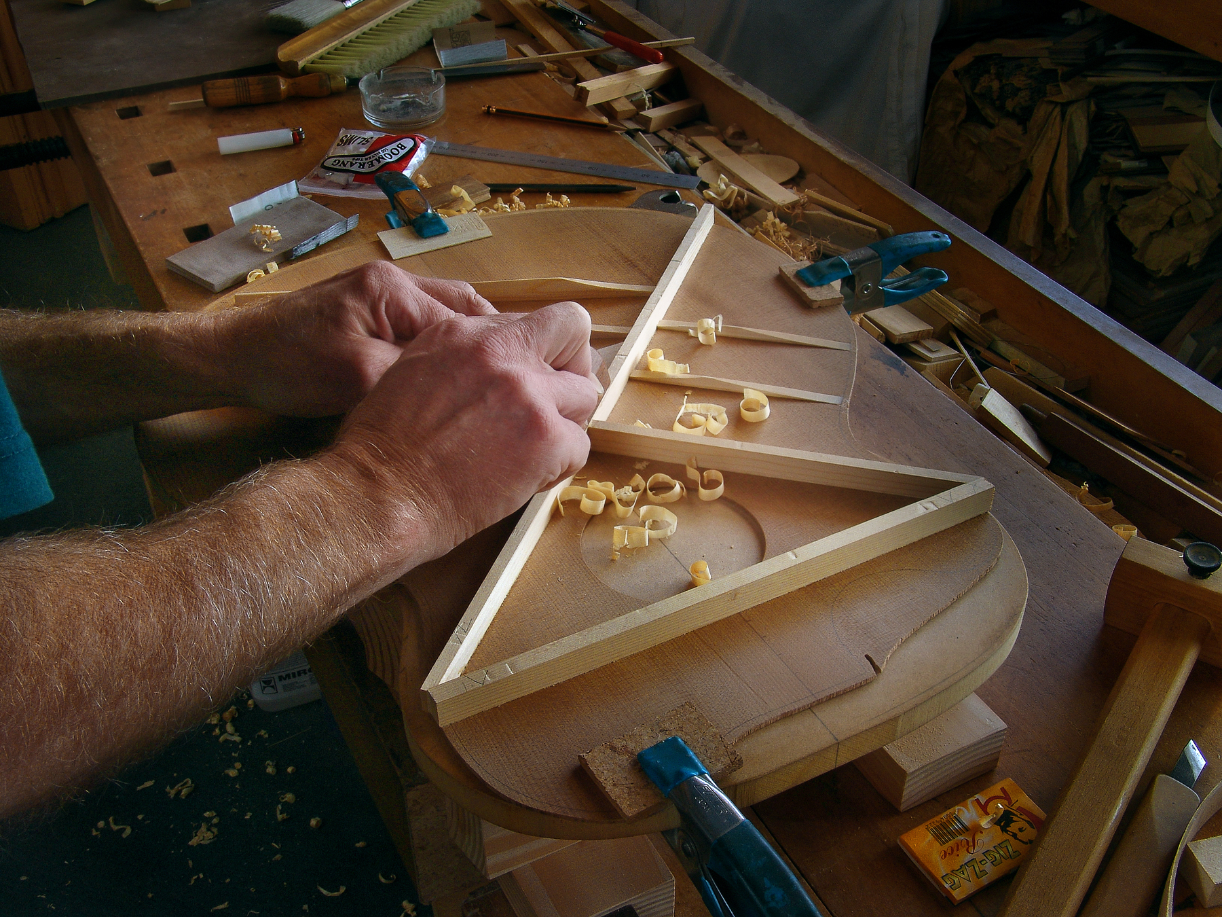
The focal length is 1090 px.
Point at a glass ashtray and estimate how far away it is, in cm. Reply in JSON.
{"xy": [403, 97], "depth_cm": 113.5}
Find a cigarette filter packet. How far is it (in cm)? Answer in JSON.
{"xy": [975, 840], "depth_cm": 59.2}
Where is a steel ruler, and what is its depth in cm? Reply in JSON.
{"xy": [566, 165], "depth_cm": 105.9}
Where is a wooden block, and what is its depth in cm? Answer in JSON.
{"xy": [628, 770], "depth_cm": 55.0}
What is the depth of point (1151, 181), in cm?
132.7
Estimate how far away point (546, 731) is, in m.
0.572
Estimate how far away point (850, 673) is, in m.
0.590
